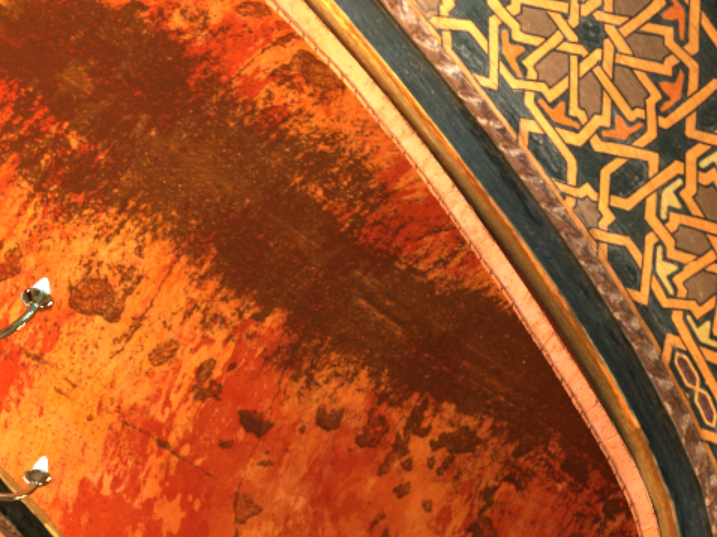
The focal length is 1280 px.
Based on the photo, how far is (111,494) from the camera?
16.3ft

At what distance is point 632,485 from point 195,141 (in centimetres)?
246

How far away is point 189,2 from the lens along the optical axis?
4817mm

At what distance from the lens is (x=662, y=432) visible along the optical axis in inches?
132

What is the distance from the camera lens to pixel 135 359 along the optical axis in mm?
5235

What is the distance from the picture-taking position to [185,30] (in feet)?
16.1

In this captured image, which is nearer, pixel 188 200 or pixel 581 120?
pixel 581 120

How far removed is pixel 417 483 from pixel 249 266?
1.24 meters

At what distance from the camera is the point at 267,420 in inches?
215

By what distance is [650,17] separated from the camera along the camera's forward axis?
3217 mm

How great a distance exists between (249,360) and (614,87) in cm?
254

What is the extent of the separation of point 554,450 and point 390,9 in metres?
3.06

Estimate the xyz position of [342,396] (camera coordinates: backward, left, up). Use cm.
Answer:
(-562, 6, -55)

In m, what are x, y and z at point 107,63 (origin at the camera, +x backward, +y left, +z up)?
(-5.02, 0.87, 0.71)

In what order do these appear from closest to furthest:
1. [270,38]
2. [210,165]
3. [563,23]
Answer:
[563,23] < [270,38] < [210,165]

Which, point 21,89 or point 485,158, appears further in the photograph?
point 21,89

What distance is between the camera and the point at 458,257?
5.51 m

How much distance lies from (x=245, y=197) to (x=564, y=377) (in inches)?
83.2

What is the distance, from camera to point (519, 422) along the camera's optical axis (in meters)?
5.94

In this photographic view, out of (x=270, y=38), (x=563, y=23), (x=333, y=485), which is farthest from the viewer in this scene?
(x=333, y=485)

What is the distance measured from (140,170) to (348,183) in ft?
2.51

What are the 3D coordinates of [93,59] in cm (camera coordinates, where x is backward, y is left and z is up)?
(-501, 91, 72)
